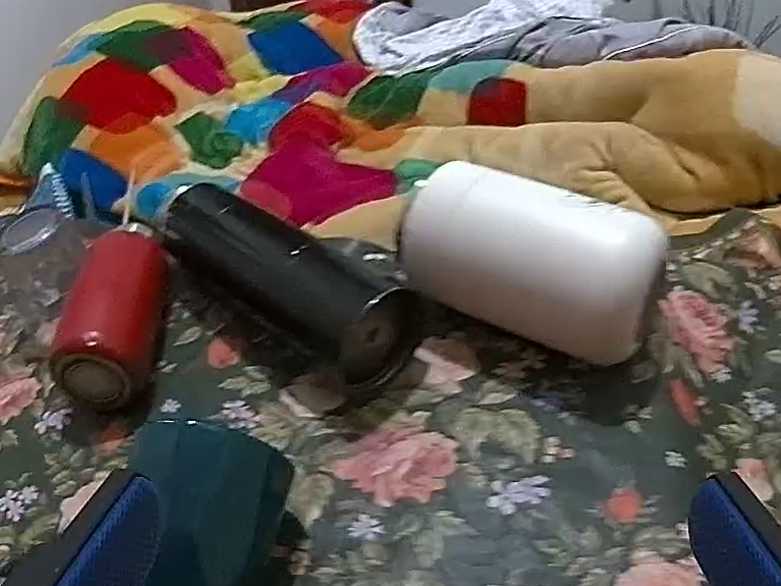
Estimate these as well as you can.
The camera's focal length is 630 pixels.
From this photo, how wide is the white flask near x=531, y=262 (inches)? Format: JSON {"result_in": 3.1}
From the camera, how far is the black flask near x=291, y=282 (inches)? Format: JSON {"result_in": 12.8}
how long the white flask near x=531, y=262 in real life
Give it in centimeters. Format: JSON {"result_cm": 13.9}
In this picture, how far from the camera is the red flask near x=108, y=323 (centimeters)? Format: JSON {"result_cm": 31.9}
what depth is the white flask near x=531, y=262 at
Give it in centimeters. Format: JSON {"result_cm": 30.9}
